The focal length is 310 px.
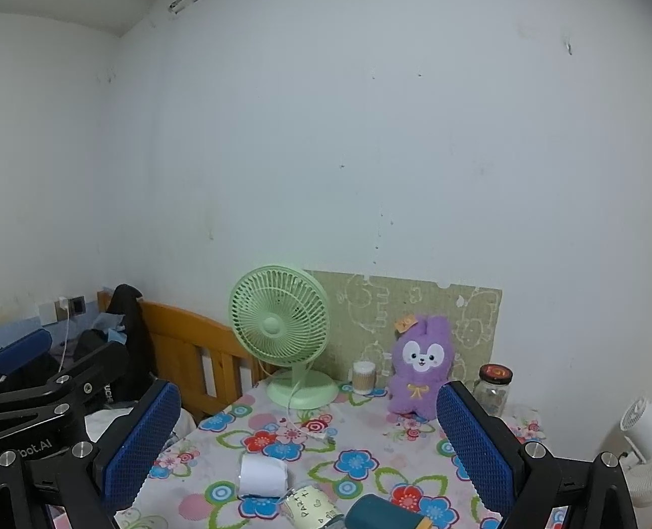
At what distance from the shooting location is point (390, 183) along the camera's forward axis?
685 mm

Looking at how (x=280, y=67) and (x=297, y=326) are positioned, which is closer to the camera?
(x=297, y=326)

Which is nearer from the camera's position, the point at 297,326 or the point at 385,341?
the point at 297,326

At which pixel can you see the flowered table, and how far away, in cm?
(361, 463), 45.9 cm

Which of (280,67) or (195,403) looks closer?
(280,67)

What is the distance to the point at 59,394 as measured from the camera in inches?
3.30

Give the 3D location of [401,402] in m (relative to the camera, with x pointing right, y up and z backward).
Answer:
(0.168, -0.293, -0.609)

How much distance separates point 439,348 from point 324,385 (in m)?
0.290

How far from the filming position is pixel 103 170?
3.698 feet

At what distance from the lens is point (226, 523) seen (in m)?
0.307

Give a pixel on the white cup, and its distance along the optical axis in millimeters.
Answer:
(261, 474), 362 millimeters

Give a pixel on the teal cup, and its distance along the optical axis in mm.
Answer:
[385,525], 279 mm

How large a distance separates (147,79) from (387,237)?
3.836ft

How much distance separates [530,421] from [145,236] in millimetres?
1342

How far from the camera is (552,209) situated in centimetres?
54.7

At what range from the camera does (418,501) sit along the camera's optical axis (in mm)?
361

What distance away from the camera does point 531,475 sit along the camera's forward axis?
5.4 centimetres

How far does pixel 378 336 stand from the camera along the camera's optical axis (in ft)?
2.405

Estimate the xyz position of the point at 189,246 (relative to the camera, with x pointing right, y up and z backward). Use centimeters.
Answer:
(-43.9, 6.5, -93.8)

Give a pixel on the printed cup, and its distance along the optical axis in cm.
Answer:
(313, 511), 29.4 cm

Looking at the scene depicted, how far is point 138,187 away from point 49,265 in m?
0.572
